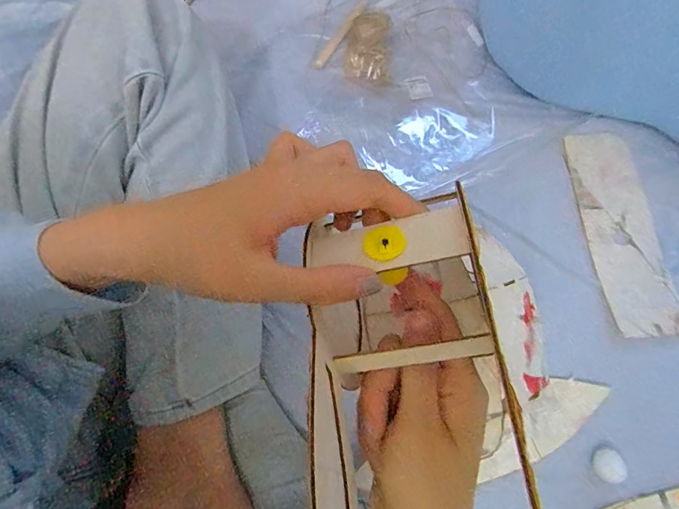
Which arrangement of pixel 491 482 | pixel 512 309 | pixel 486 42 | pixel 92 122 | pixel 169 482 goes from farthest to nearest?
1. pixel 486 42
2. pixel 491 482
3. pixel 169 482
4. pixel 92 122
5. pixel 512 309

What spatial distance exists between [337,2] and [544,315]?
500 mm

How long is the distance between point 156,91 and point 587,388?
50.6 cm

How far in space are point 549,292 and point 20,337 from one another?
497 millimetres

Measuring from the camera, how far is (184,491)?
38.2 centimetres

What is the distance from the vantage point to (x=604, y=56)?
523 millimetres

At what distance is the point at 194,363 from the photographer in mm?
392

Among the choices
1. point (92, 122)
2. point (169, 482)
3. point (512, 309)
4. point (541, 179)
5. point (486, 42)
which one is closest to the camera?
point (512, 309)

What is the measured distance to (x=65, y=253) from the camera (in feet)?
0.725

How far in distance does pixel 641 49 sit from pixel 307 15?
0.433 meters

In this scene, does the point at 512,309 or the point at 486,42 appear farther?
the point at 486,42

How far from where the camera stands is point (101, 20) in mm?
355

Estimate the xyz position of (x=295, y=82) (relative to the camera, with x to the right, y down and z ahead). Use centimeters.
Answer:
(-5.8, -23.1, 55.2)

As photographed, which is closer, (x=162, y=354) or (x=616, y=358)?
(x=162, y=354)

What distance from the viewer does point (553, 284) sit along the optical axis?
0.469 meters

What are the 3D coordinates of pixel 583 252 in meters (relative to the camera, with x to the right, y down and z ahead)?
(0.287, -0.002, 0.485)

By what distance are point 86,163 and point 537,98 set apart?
533 mm

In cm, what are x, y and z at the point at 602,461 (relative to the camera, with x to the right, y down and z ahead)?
(26.2, 20.7, 41.5)

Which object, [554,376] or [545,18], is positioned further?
[545,18]

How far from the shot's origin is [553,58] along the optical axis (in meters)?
0.545

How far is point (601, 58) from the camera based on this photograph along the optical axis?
1.719 ft

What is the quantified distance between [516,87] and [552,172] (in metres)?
0.131

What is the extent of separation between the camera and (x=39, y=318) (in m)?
0.314
